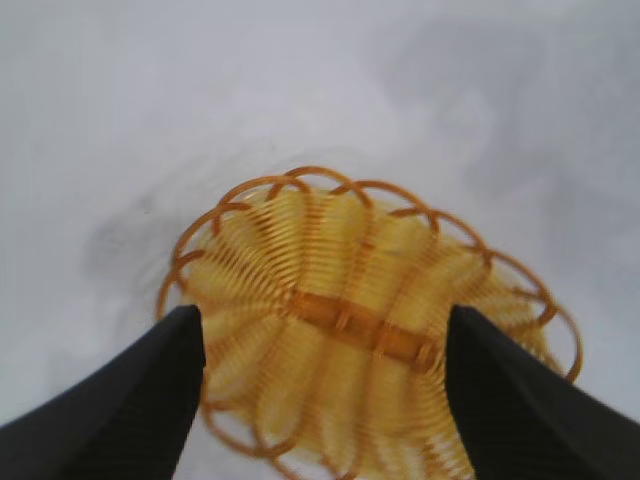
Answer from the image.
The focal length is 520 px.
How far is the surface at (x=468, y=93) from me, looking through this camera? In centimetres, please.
About 28 centimetres.
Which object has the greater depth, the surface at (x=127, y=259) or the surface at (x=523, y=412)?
The surface at (x=127, y=259).
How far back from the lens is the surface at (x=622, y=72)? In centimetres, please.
About 29 centimetres.
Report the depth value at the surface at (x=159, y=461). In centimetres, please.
About 10 centimetres.
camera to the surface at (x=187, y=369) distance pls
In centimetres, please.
About 11 centimetres.
